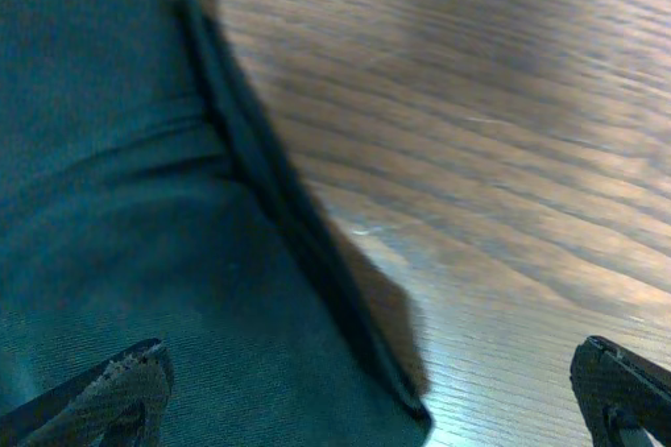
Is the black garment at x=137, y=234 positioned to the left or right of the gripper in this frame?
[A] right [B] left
[B]
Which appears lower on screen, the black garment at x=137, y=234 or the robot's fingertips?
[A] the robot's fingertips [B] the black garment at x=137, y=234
[A]
